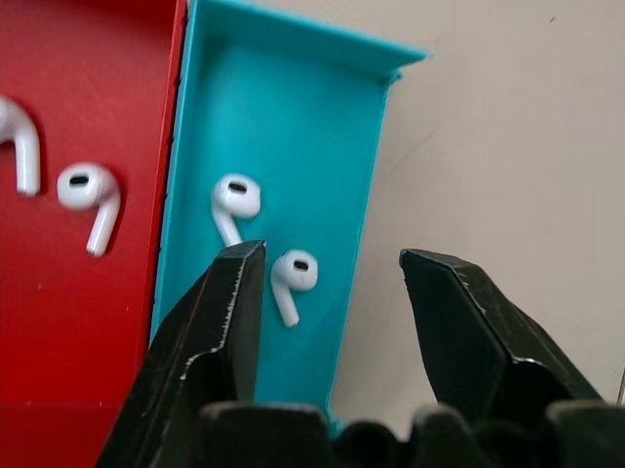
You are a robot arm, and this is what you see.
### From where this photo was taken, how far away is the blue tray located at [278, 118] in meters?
0.136 m

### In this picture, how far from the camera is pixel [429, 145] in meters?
0.151 m

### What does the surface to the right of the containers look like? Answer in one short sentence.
It is a plain, light beige or greyish surface.

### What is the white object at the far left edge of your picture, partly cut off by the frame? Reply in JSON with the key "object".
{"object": "white wireless earbud"}

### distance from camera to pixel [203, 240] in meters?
0.138 m

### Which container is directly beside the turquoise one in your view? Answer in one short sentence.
The red container is directly to the left of the turquoise one.

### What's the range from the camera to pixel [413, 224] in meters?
0.155 m

